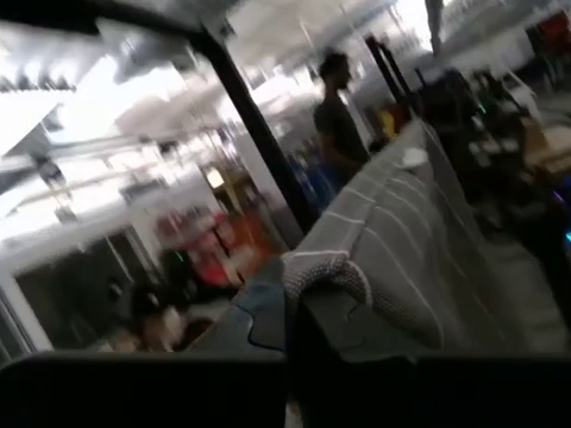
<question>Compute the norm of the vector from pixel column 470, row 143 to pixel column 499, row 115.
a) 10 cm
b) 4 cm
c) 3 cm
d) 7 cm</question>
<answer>b</answer>
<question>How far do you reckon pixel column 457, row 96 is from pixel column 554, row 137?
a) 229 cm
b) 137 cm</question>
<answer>a</answer>
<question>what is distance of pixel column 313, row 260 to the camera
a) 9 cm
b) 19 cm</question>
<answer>a</answer>
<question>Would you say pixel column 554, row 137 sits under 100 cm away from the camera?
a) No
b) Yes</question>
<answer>a</answer>
